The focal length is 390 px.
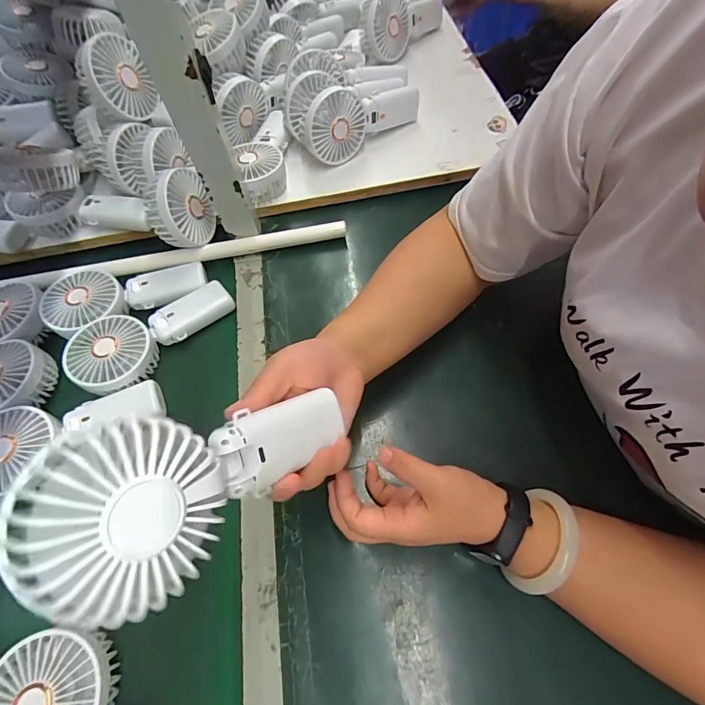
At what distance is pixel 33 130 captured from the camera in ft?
1.75

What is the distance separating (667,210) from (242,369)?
378mm

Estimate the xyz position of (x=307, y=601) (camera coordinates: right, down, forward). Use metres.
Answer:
(-0.037, 0.204, 0.317)

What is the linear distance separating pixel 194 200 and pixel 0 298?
25.3cm

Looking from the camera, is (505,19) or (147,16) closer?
(147,16)

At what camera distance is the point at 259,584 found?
1.091 feet

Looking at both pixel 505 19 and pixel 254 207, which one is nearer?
pixel 254 207

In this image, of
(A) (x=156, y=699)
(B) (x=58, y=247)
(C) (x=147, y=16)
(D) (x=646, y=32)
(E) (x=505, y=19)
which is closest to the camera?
(D) (x=646, y=32)

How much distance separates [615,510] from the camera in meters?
0.31

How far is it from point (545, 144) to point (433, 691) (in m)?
0.40

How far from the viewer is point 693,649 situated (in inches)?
9.73

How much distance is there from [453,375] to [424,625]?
22.9 cm

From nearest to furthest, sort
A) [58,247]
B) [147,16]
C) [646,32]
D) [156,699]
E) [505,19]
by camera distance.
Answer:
1. [646,32]
2. [156,699]
3. [147,16]
4. [58,247]
5. [505,19]

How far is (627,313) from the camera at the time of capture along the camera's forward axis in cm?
24.4

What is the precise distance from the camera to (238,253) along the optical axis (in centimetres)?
49.4

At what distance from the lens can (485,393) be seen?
403mm

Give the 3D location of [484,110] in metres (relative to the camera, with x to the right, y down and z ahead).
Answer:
(0.200, -0.366, 0.582)

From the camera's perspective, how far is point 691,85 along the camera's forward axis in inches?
7.39

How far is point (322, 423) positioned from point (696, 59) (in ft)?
0.90

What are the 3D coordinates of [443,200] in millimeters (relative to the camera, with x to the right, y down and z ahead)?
(125, -208, 528)

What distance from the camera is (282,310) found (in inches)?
17.80

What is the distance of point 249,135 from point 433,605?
0.62m

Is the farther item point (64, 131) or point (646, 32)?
point (64, 131)
